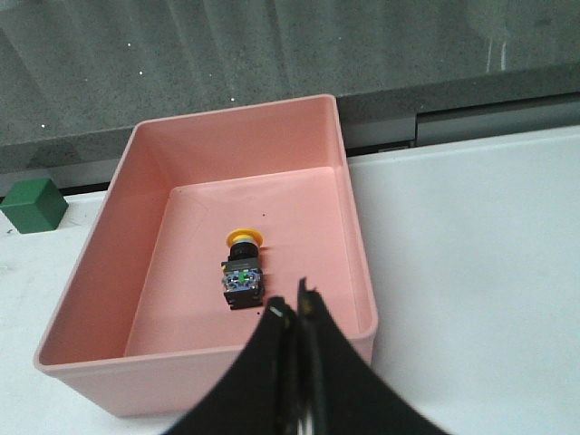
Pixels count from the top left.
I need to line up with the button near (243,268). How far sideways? Left 4.8 centimeters.
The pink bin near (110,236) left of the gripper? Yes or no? Yes.
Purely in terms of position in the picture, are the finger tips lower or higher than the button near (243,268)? Lower.
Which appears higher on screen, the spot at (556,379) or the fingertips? The fingertips.
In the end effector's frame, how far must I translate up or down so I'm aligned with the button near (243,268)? Down 13.6 centimeters.
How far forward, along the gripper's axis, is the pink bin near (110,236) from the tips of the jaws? 29.0 centimeters.
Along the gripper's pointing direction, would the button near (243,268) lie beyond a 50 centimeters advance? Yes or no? No.
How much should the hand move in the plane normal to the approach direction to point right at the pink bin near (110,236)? Left 17.3 centimeters, down 10.4 centimeters.
